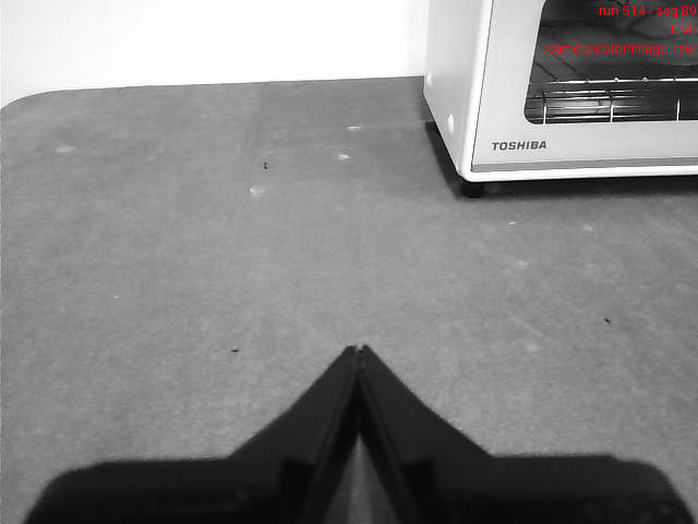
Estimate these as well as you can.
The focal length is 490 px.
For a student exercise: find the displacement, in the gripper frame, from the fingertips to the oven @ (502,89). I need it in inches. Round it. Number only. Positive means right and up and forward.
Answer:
[4, 2, 10]
